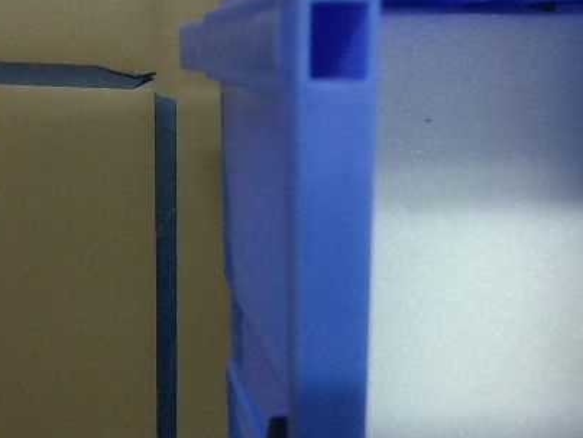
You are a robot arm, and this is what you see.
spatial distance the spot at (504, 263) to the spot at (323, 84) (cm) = 19.0
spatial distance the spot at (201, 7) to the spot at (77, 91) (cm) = 6.8
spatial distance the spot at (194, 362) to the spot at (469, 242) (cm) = 15.1
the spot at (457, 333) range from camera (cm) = 27.0
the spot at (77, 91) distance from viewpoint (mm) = 301
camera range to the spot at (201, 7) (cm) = 29.7
